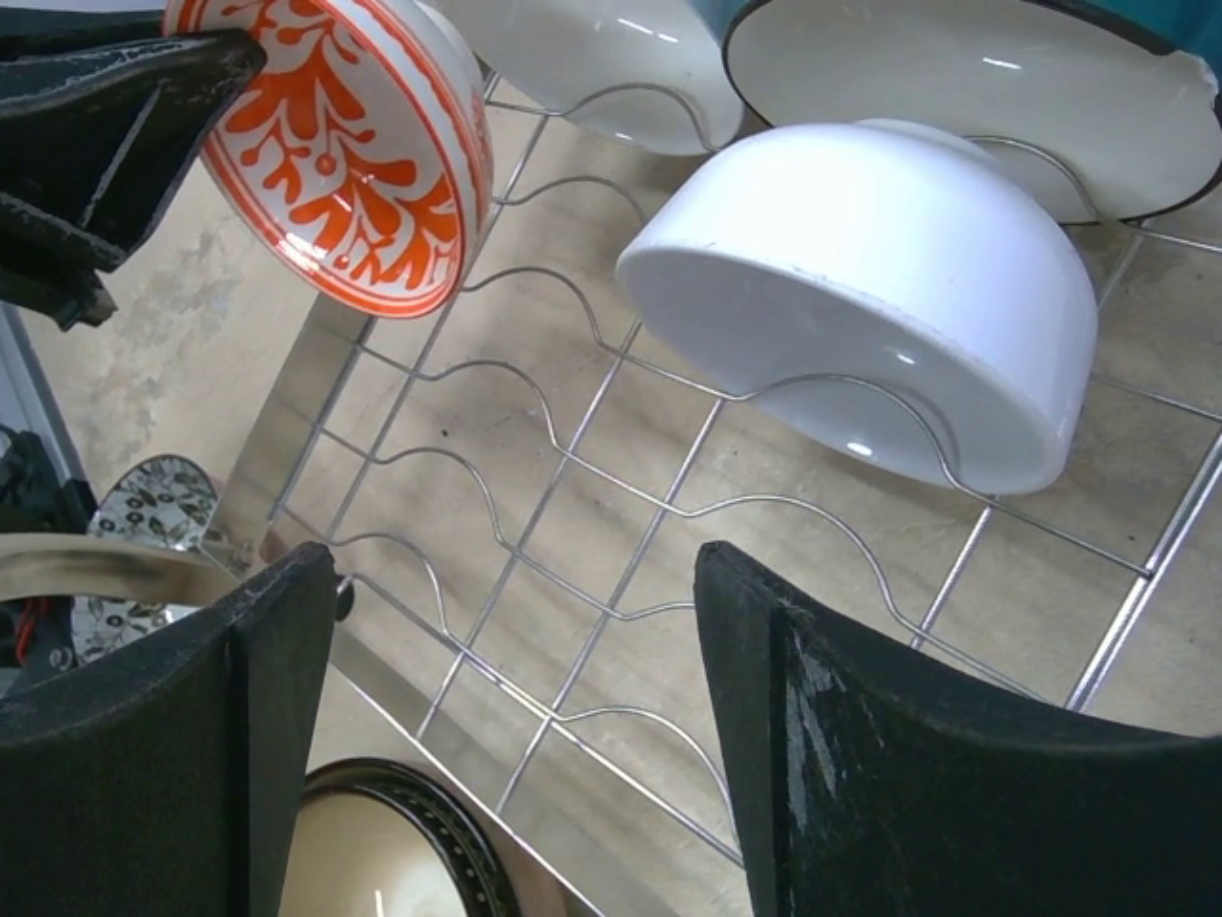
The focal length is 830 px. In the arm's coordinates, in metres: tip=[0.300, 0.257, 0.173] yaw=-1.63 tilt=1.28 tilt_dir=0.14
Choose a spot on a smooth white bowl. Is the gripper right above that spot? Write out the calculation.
Smooth white bowl: pixel (848, 253)
Going straight down, the gripper lands at: (784, 644)
Error right in the picture: about 0.056 m
Error up in the picture: about 0.067 m
Picture right, in the arm's axes = (cos(yaw), sin(yaw)) = (cos(-1.63), sin(-1.63)) = (-0.059, -0.998)
Picture up, in the arm's axes = (-sin(yaw), cos(yaw)) = (0.998, -0.059)
Move = error right * picture right + error up * picture up = 0.056 * (-0.059, -0.998) + 0.067 * (0.998, -0.059) = (0.064, -0.060) m
New position = tip + move = (0.300, 0.257) + (0.064, -0.060) = (0.364, 0.197) m
Distance to move = sqrt(0.064^2 + (-0.060)^2) = 0.088 m
Lined up (within 0.02 m)? 0.088 >= 0.02, so no
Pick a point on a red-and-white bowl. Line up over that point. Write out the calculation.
Red-and-white bowl: pixel (348, 148)
Going straight down, the gripper lands at: (784, 644)
Error right in the picture: about -0.088 m
Error up in the picture: about 0.153 m
Picture right, in the arm's axes = (cos(yaw), sin(yaw)) = (cos(-1.63), sin(-1.63)) = (-0.059, -0.998)
Picture up, in the arm's axes = (-sin(yaw), cos(yaw)) = (0.998, -0.059)
Move = error right * picture right + error up * picture up = -0.088 * (-0.059, -0.998) + 0.153 * (0.998, -0.059) = (0.158, 0.079) m
New position = tip + move = (0.300, 0.257) + (0.158, 0.079) = (0.458, 0.336) m
Distance to move = sqrt(0.158^2 + 0.079^2) = 0.177 m
Lined up before moving (within 0.02 m)? 0.177 >= 0.02, so no
